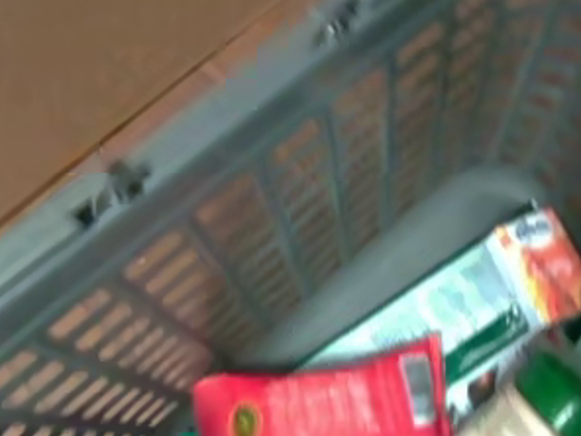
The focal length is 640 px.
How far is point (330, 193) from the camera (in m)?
0.335
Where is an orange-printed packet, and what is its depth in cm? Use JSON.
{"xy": [532, 248], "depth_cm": 43.3}
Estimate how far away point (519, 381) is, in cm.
37.9
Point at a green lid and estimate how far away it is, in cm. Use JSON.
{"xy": [558, 393], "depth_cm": 36.1}
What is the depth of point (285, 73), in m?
0.230
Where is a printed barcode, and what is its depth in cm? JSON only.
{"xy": [415, 364], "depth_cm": 41.7}
